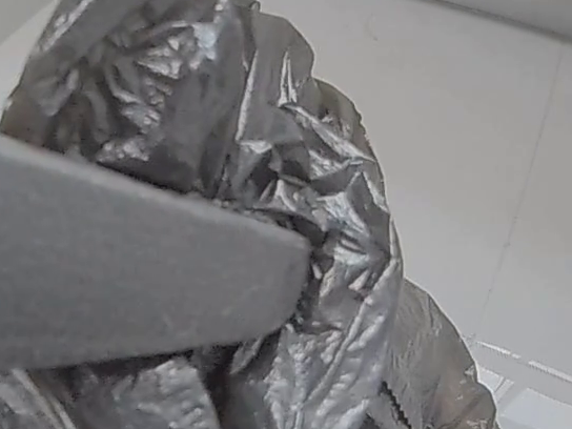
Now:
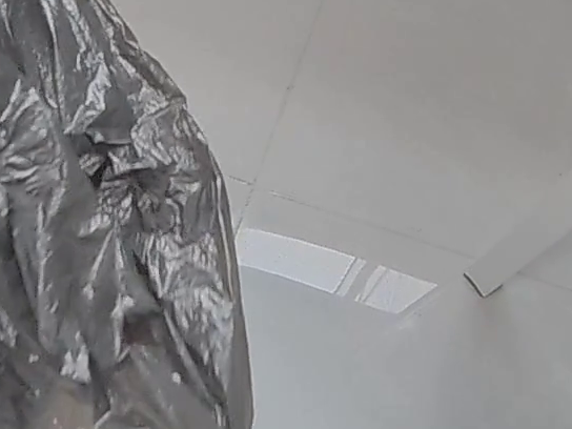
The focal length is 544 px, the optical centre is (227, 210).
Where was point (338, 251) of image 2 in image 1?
[547, 409]
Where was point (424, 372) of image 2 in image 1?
out of view
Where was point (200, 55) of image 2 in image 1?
[423, 205]
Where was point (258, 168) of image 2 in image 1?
[478, 323]
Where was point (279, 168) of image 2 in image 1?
[497, 324]
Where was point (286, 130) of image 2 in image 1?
[504, 287]
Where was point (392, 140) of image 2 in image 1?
out of view
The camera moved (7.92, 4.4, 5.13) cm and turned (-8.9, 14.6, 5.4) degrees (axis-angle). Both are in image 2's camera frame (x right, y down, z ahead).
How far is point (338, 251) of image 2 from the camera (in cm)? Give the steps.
In image 1: (547, 409)
Lens distortion: too large to triangulate
Depth by eye ~ 41.9 cm
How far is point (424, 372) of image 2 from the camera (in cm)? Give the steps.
In image 1: out of view, so can't triangulate
Depth by eye ~ 37.8 cm
